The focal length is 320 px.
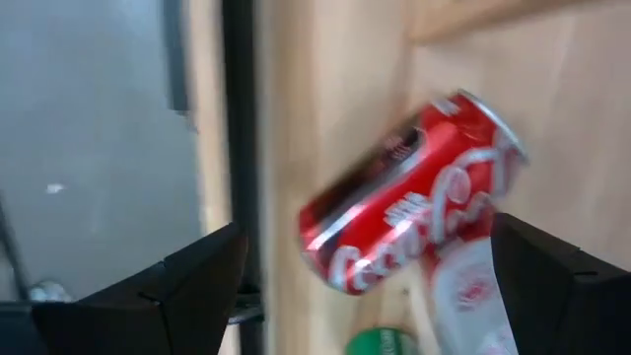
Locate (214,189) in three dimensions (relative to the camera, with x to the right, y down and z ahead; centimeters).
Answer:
(-7.0, 0.7, 21.6)

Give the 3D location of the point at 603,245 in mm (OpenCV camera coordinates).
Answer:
(196, 44, 216)

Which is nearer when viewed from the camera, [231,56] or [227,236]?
[227,236]

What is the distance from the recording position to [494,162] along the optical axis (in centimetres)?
13.7

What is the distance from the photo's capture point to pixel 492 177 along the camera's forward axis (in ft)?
0.456

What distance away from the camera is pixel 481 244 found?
6.00 inches

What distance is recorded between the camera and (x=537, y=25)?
17.8 centimetres

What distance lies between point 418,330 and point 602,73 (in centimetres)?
21.1

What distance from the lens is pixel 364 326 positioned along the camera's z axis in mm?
255

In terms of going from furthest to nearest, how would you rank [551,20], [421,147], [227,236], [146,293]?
[551,20], [421,147], [227,236], [146,293]

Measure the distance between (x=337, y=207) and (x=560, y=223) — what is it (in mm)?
169

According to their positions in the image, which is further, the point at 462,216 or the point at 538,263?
the point at 462,216

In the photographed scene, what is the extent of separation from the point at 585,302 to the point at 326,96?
165 millimetres

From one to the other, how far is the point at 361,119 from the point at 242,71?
0.079 m

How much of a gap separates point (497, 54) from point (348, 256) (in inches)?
5.76

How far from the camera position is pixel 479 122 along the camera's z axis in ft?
0.447

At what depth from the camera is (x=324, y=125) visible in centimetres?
20.6

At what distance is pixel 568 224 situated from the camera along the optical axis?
0.700 feet

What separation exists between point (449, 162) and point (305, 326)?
0.622 ft

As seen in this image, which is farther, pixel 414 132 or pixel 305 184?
pixel 305 184

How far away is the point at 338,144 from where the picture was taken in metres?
0.209

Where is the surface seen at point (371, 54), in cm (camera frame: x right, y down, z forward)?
(3.2, -7.5, 19.1)

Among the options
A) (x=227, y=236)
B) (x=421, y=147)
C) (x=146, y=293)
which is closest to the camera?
(x=146, y=293)
